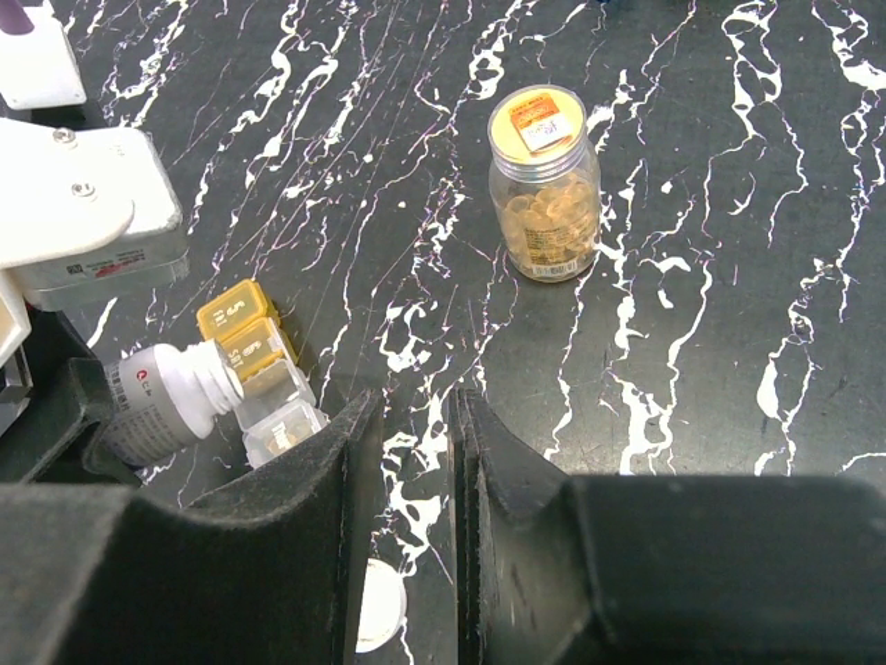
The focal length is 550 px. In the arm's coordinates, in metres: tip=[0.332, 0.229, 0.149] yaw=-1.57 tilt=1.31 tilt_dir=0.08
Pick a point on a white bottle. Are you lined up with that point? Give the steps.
White bottle: at (170, 391)
Where the gripper would land if it went straight down: (502, 477)
Offset right in the image ≈ -0.132 m
Offset up in the image ≈ 0.032 m
Image right, in the arm's axes = (cos(yaw), sin(yaw)) = (cos(-1.57), sin(-1.57)) = (0.001, -1.000)
Image up, in the arm's axes = (-sin(yaw), cos(yaw)) = (1.000, 0.001)
Move = offset right × image right + offset up × image up = -0.132 × (0.001, -1.000) + 0.032 × (1.000, 0.001) = (0.032, 0.132) m
Goal = tip + move = (0.332, 0.229) + (0.032, 0.132) = (0.364, 0.361) m
Length of the move = √(0.032² + 0.132²) = 0.136 m
Lined up (within 0.02 m)? 0.136 ≥ 0.02, so no
